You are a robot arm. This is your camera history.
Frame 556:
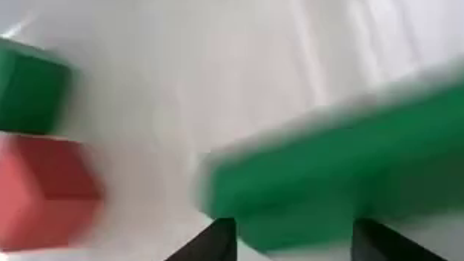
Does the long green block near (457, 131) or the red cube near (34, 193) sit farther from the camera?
the red cube
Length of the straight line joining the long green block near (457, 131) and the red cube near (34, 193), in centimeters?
about 12.4 cm
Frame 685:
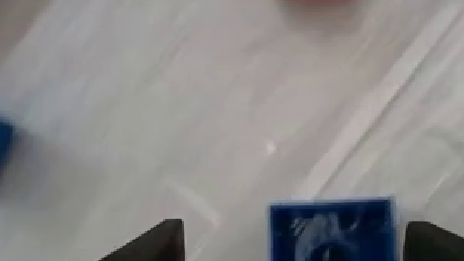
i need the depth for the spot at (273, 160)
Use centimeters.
about 15.4 cm
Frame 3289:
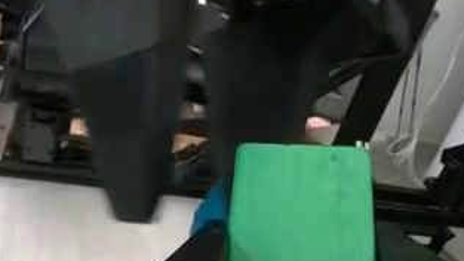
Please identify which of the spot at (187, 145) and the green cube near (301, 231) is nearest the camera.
the green cube near (301, 231)
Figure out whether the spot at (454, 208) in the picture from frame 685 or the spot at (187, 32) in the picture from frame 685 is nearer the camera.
the spot at (454, 208) in the picture from frame 685
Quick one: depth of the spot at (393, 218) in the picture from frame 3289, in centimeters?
about 67.6 cm
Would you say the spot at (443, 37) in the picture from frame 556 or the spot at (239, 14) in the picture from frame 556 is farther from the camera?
the spot at (239, 14) in the picture from frame 556
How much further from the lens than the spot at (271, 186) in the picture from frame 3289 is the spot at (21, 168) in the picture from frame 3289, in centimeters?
about 38.8 cm
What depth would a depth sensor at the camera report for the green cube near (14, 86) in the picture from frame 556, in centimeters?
about 17.4 cm
